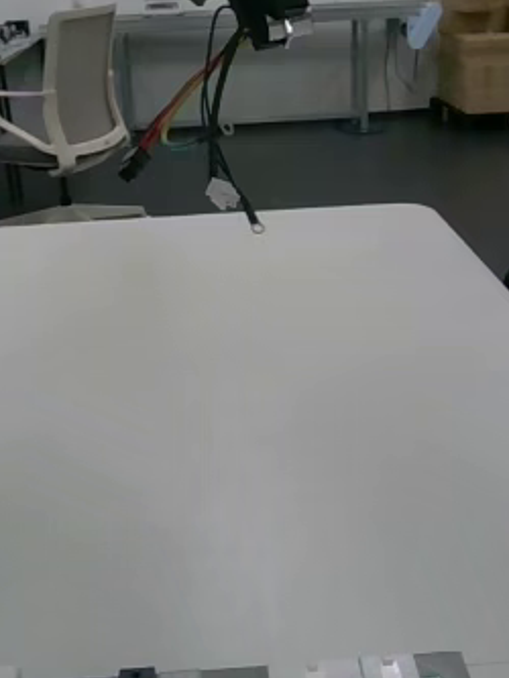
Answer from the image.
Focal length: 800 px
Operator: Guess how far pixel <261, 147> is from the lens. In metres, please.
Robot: 4.600 metres
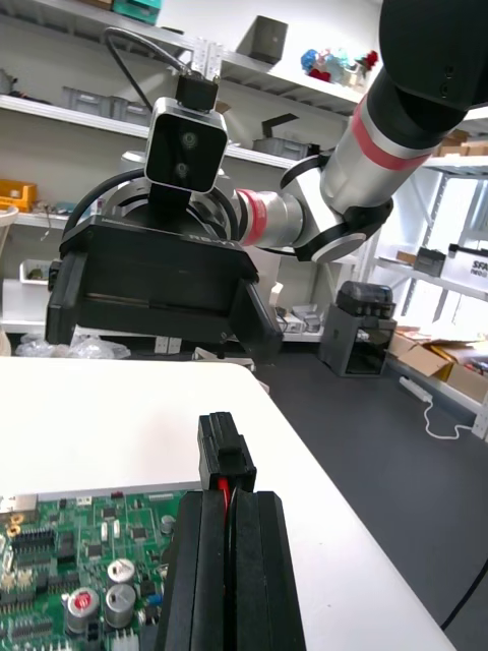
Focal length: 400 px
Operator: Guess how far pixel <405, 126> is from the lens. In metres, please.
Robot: 0.313 metres
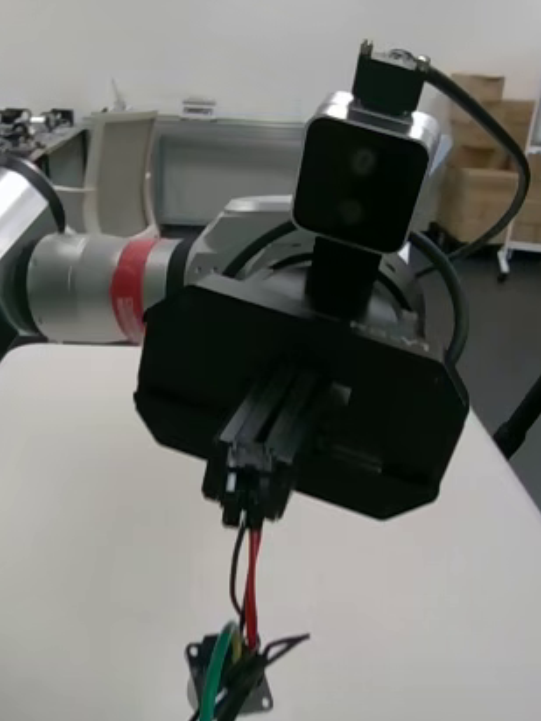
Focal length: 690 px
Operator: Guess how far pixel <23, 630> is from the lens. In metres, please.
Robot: 0.558 metres
